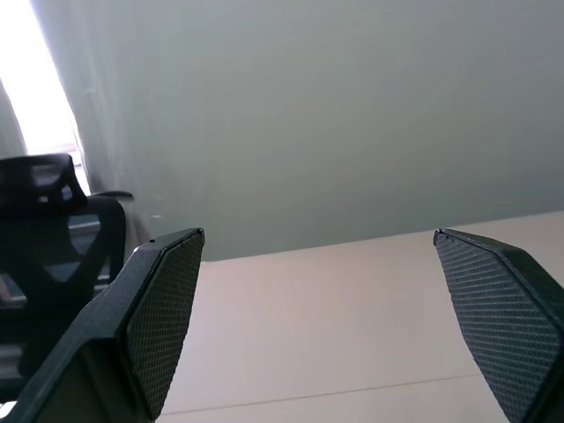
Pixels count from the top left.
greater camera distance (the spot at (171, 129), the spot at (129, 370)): the spot at (171, 129)
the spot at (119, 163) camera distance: 90.5cm
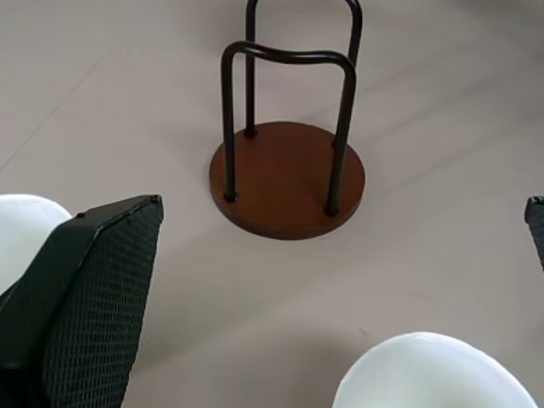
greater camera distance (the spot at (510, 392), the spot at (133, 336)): the spot at (510, 392)
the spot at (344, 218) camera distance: 35.0cm
